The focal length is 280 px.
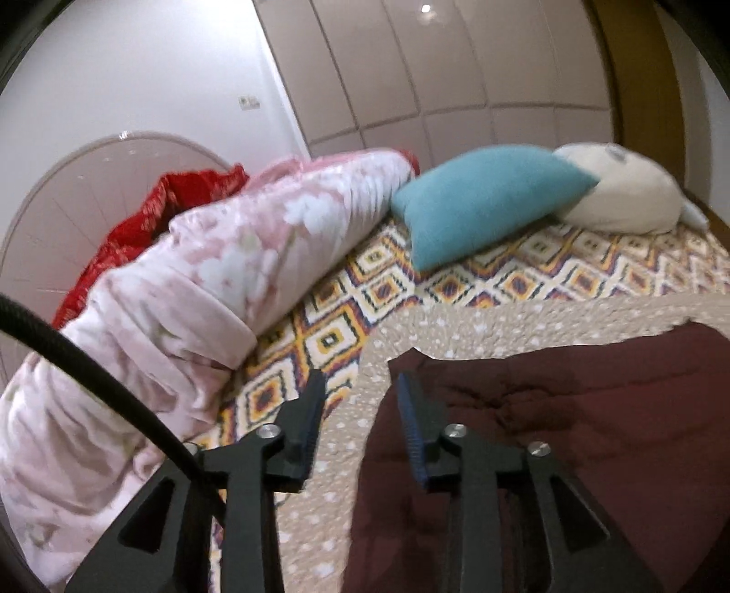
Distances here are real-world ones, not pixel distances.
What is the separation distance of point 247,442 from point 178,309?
0.35m

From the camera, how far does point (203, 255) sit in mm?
389

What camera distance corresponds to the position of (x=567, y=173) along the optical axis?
1.253ft

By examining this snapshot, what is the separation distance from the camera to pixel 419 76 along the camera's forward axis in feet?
4.03

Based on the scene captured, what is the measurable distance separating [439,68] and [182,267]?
168.9 cm

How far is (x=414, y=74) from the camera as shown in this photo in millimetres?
1223

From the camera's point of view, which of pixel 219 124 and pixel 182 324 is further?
pixel 219 124

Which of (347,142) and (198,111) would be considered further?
(347,142)

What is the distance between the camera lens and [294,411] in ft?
0.29

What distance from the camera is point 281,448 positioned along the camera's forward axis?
7.6 cm

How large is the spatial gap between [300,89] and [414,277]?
1805mm

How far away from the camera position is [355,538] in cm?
12.0

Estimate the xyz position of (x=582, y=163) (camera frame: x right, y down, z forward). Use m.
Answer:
(0.458, -0.296, 0.393)

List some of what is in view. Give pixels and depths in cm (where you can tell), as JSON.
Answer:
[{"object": "dark red padded garment", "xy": [571, 434], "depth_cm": 12.9}, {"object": "bed", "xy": [347, 310], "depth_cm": 49.8}, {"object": "teal pillow", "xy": [484, 201], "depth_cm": 43.6}, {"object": "cream pillow", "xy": [624, 192]}, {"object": "rolled pink blanket", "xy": [191, 297], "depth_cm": 35.0}, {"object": "beige dotted cover", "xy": [320, 501], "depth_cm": 23.6}]

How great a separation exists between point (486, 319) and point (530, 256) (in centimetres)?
19.9

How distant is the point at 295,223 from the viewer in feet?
1.62

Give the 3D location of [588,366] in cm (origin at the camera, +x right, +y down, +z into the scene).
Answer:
(16.3, 4.5, 15.2)

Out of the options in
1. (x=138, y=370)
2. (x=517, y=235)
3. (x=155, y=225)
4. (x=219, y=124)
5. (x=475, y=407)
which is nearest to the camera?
(x=475, y=407)
